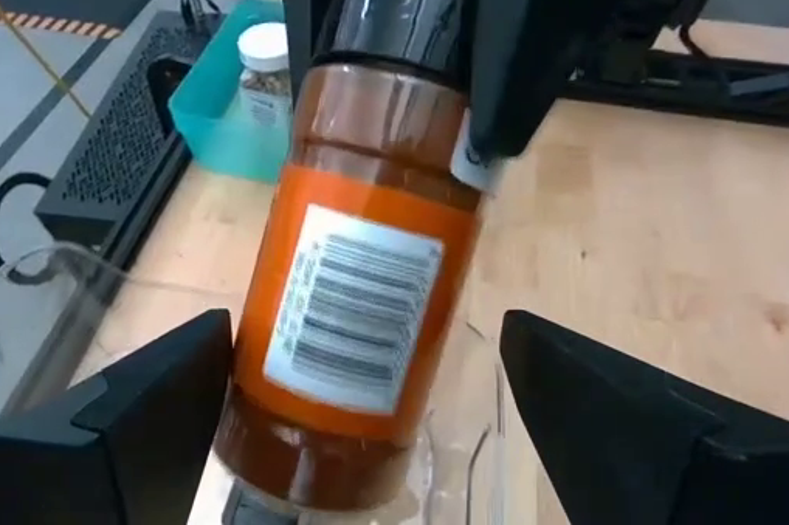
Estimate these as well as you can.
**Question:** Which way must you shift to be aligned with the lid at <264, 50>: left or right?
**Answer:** left

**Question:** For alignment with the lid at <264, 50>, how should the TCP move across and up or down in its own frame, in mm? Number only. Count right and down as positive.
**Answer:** -52, -68

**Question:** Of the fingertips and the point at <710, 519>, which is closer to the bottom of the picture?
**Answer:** the point at <710, 519>

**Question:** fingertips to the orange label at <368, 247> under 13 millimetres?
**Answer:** no

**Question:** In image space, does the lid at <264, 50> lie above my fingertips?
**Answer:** yes

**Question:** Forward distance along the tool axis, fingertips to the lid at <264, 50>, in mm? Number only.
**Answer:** 288

